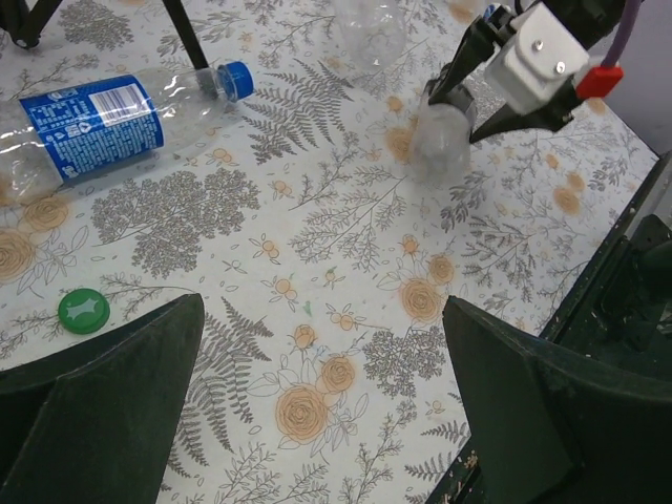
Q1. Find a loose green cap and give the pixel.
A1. [84, 310]

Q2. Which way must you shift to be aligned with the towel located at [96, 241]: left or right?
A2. no towel in this image

